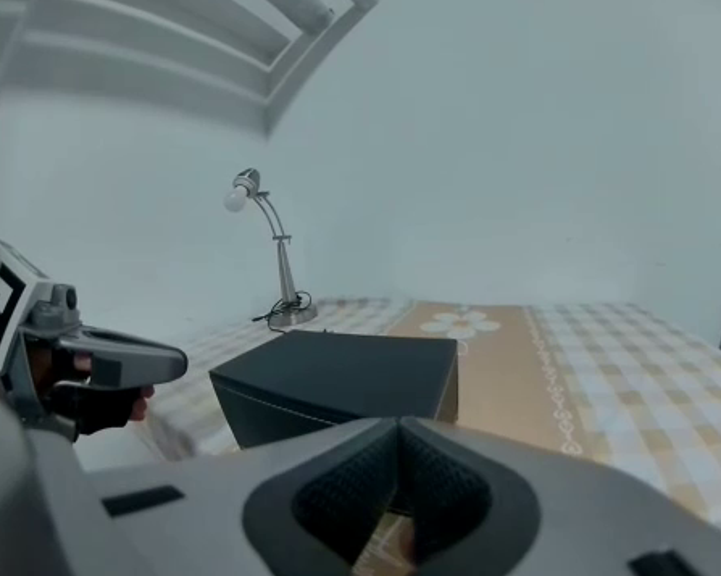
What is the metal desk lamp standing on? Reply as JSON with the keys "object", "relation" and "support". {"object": "desk lamp", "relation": "on", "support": "table with a checked tablecloth"}
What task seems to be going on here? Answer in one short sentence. Two grippers seem to be getting ready to handle the dark box on the table.
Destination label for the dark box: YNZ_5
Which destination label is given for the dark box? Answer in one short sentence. The dark box's destination label is YNZ_5.
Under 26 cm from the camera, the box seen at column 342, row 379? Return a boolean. true
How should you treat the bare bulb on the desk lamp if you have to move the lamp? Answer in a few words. Avoid touching or bumping it.
